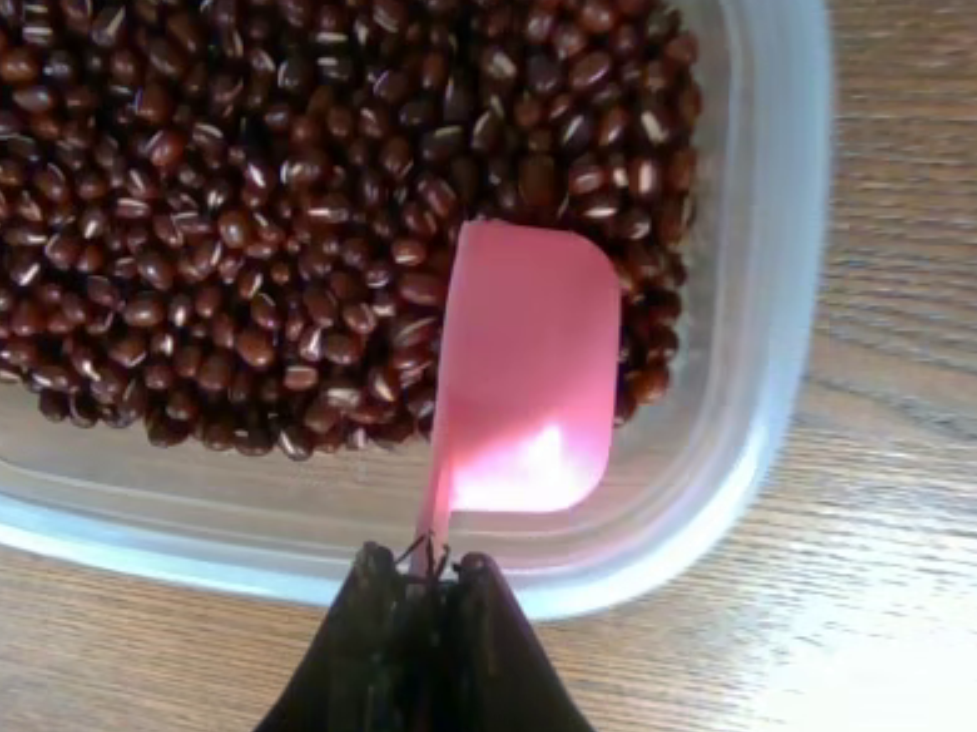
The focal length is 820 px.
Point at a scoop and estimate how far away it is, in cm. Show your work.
Pixel: (524, 422)
Endpoints: (437, 393), (611, 416)
Apparent span = sqrt((611 - 437)^2 + (416 - 393)^2) = 176 px
Real span: about 2.5 cm
Distance from the camera = focal length * real span / apparent span = 820 * 2.5 / 176 = 11.6 cm
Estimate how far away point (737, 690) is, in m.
0.193
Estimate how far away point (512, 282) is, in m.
0.119
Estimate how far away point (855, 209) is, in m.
0.164
